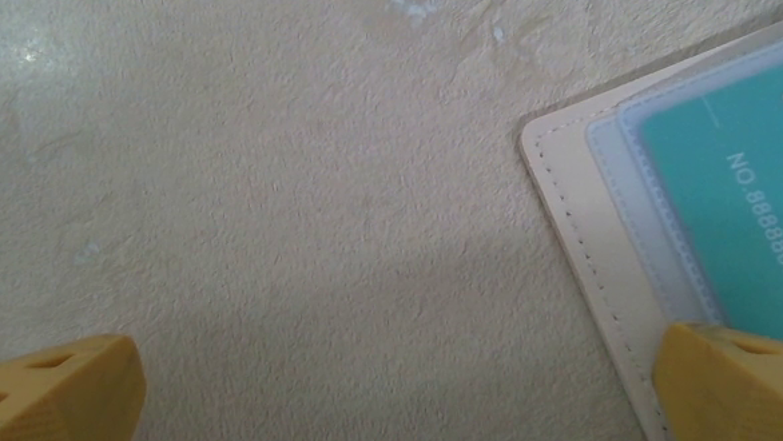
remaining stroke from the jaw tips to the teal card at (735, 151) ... 1.9 centimeters
